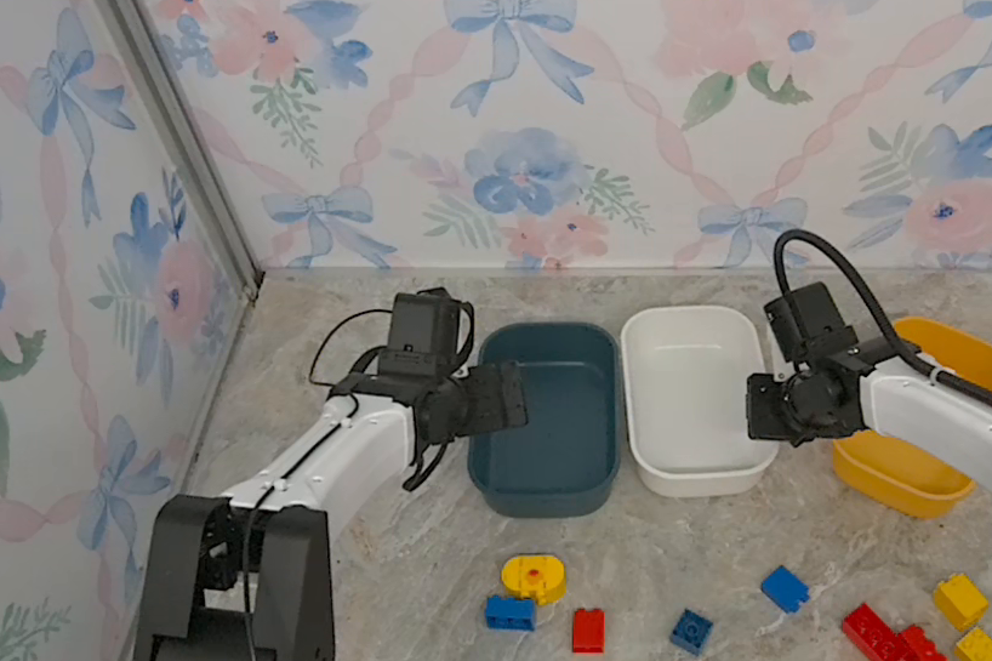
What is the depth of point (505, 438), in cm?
104.8
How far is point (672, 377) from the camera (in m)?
1.115
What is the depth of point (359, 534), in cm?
98.4
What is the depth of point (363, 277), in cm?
123.3
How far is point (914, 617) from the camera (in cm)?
92.8
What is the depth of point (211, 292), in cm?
119.3
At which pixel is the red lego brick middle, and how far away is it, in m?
(919, 655), 0.870 m
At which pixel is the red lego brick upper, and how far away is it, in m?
(861, 627), 0.902 m
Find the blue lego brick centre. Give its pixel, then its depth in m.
(787, 591), 0.944 m
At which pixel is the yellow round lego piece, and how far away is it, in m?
(542, 579), 0.921 m
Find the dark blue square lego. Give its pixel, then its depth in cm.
(690, 633), 89.9 cm
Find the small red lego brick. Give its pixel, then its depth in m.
(588, 633), 0.912 m
